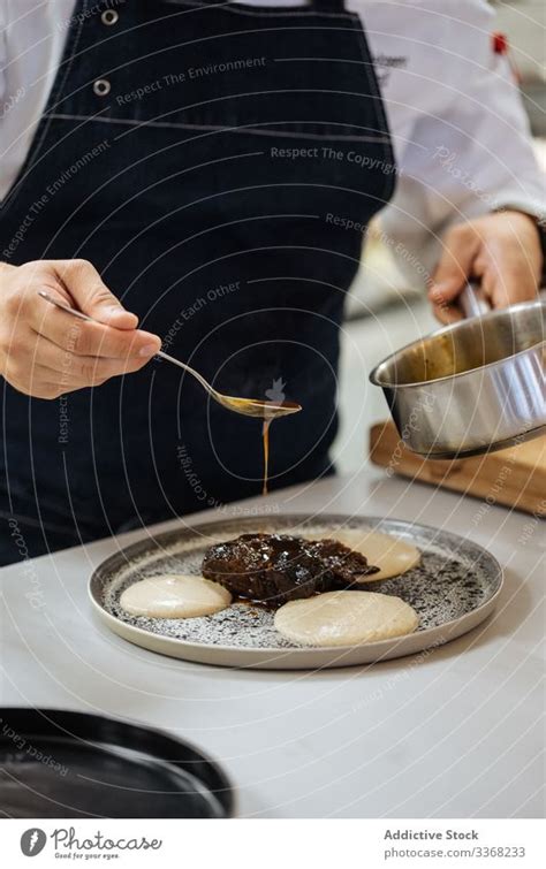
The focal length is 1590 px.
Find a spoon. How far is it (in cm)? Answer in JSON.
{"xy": [218, 396], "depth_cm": 107.3}
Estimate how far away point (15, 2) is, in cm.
107.6
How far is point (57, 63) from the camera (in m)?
1.087
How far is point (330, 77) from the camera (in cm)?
122.9
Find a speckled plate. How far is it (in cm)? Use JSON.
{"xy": [251, 629], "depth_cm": 100.5}
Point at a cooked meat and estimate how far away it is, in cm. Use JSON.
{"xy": [282, 566], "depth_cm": 103.7}
